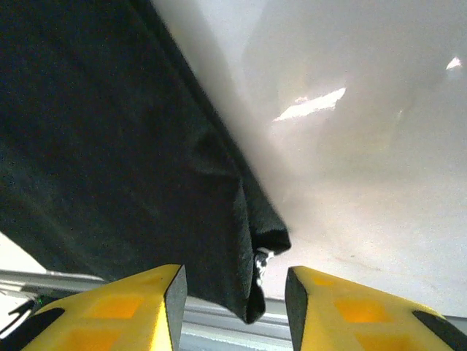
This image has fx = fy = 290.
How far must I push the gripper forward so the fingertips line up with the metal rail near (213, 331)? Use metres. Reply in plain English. The approach depth from the fingertips to the metal rail near (213, 331) is about 0.116 m.
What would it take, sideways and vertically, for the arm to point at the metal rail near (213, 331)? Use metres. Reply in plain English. The in-plane displacement between the gripper axis and the metal rail near (213, 331) amounts to 0.022 m to the left and 0.196 m down.
